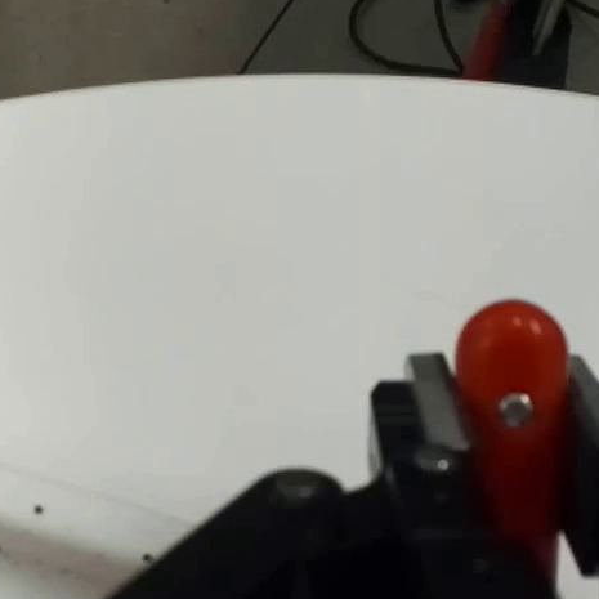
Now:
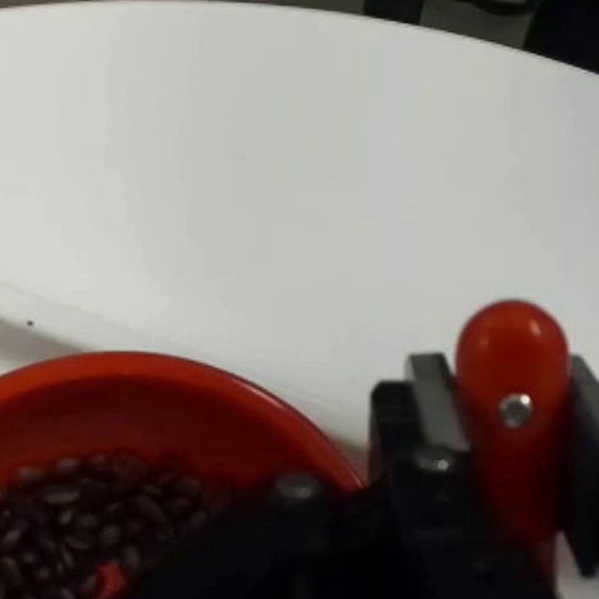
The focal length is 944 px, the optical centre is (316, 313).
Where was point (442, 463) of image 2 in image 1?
on the gripper
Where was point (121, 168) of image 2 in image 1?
[232, 301]
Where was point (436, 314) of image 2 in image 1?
out of view
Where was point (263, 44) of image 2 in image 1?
[404, 126]
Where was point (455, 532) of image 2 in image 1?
on the gripper
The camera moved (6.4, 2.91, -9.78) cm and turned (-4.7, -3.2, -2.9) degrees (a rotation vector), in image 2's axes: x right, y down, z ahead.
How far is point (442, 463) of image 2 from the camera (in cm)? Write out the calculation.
Match in image 1: it moves with the camera, so can't triangulate
Depth by eye ~ 12.8 cm
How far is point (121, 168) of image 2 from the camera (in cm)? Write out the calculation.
Match in image 1: (232, 301)
Lens distortion: small
Without the rotation = (232, 301) rotated by (4.7, 3.2, 2.9) degrees = (287, 221)
Shift in x = 287 - 121 = 166 px
Pixels from centre = 287 - 316 = -29 px
Depth = (focal length * move right - pixels from centre * move ahead) / shift = (944 * 6.4 - (-29) * (-9.78)) / 166 = (6041.6 - 283.62) / 166 = 5757.98 / 166 = 34.7 cm
